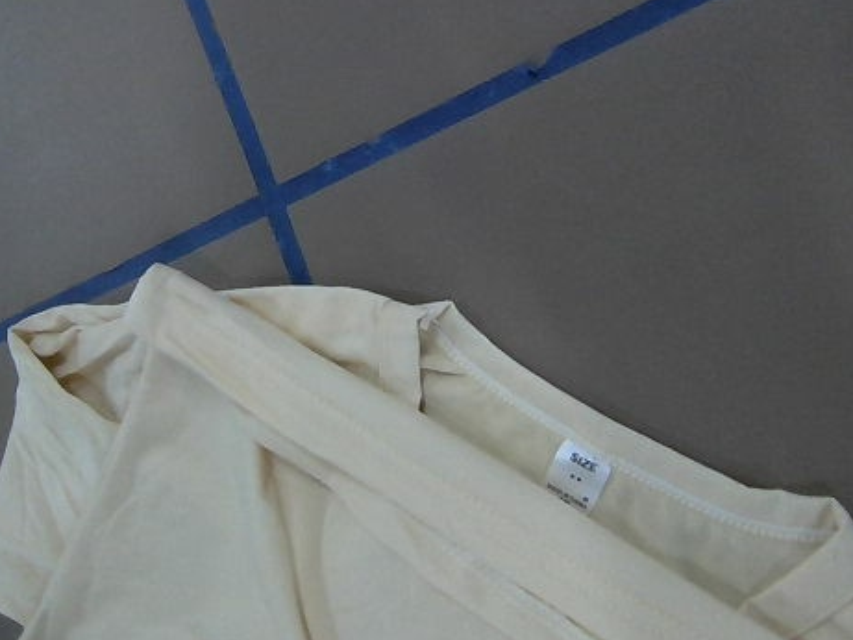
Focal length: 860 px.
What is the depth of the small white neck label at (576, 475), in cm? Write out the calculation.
Real span ≈ 2.1 cm
Endpoints: (551, 461), (602, 490)
Span in the image = √((602 − 551)² + (490 − 461)²) = 59 px
Distance from the camera = focal length × real span / span in the image = 860 × 2.1 / 59 = 30.6 cm
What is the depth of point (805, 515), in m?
0.29
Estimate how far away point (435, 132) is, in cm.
33.9
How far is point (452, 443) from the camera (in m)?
0.33
